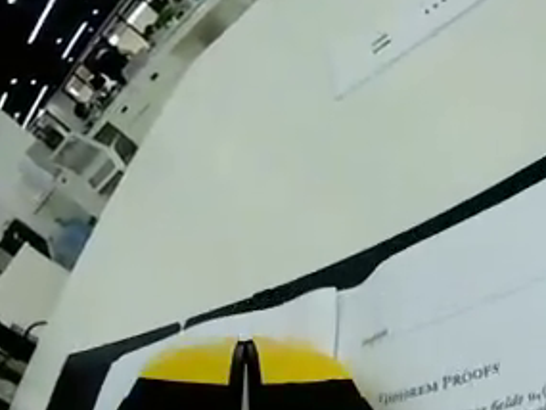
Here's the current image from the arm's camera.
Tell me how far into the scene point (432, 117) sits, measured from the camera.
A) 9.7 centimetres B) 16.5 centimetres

B

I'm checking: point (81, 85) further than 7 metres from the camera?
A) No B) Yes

A

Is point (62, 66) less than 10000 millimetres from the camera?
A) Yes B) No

A

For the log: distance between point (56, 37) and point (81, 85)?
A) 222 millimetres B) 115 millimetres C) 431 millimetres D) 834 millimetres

D

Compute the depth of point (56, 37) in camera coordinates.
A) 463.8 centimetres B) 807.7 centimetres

A

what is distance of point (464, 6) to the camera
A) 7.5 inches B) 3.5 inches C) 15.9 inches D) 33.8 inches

A

